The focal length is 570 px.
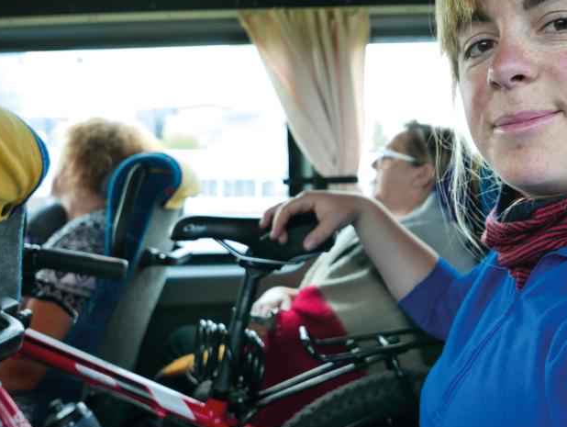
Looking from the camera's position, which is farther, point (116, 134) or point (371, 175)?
point (371, 175)

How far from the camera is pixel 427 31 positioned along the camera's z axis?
9.64ft

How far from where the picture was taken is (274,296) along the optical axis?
2138 millimetres

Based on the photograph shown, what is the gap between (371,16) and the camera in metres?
2.94

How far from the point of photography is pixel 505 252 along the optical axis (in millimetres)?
745

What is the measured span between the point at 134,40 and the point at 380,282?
194 cm

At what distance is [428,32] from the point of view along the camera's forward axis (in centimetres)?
294

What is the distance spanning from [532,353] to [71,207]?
188cm

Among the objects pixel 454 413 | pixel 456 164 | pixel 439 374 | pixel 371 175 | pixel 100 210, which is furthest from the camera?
pixel 371 175

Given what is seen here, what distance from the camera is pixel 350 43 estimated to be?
2.93 metres

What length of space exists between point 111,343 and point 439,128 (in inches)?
51.8

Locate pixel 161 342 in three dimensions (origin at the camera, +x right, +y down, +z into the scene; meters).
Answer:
(-0.59, 0.62, 2.76)

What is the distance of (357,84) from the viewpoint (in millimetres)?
3011

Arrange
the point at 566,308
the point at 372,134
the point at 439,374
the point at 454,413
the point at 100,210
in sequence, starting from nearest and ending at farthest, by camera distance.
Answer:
1. the point at 566,308
2. the point at 454,413
3. the point at 439,374
4. the point at 100,210
5. the point at 372,134

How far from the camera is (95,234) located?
1.82 metres

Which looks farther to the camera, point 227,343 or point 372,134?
point 372,134

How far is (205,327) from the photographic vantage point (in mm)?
1334

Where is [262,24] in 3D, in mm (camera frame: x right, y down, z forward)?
(-105, -961, 2883)

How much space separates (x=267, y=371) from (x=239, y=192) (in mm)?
1396

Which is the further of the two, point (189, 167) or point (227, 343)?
point (189, 167)

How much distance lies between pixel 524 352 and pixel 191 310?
2293mm

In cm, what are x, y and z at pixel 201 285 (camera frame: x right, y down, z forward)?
(-40, 35, 278)

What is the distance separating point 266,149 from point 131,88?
75cm
